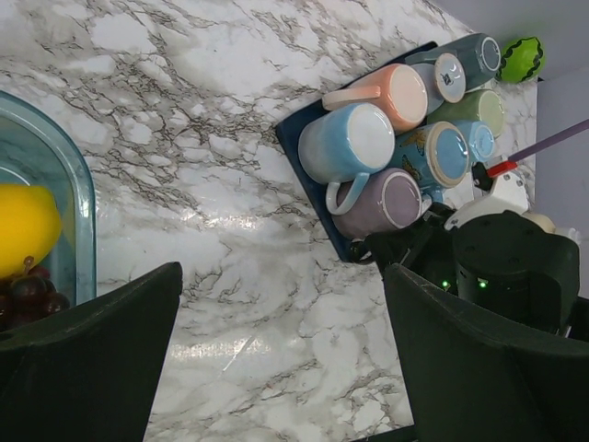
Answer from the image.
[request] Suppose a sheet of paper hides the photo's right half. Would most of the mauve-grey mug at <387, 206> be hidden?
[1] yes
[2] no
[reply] [1] yes
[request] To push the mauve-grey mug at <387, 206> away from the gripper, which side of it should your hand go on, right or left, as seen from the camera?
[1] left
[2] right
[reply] [1] left
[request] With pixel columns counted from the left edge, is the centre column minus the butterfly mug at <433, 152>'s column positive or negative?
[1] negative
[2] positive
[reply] [1] negative
